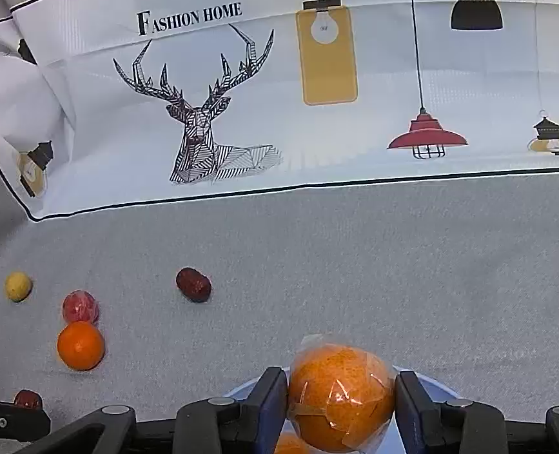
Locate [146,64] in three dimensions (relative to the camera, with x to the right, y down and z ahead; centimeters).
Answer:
(-16.2, -19.4, 53.7)

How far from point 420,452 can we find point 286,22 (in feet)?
1.629

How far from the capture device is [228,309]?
357 millimetres

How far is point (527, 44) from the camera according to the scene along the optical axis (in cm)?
44.6

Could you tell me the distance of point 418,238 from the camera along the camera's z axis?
0.371m

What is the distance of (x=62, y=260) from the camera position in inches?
17.54

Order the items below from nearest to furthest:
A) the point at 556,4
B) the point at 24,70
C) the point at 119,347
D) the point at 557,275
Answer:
the point at 557,275
the point at 119,347
the point at 556,4
the point at 24,70

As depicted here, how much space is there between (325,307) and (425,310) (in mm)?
71

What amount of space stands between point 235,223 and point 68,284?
0.548ft

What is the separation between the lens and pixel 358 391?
12.8cm

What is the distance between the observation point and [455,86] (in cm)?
48.1

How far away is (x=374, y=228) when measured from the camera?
38.9 cm

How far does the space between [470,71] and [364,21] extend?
12.7 centimetres

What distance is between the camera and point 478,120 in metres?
0.470

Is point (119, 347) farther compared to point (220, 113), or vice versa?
point (220, 113)

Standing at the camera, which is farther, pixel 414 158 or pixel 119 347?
pixel 414 158

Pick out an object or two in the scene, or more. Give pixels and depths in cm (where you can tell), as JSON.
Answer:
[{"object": "plastic-wrapped orange", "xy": [340, 398], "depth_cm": 12.7}, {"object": "plate", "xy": [427, 380]}]

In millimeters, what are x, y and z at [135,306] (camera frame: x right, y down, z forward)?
(-119, 63, 378)
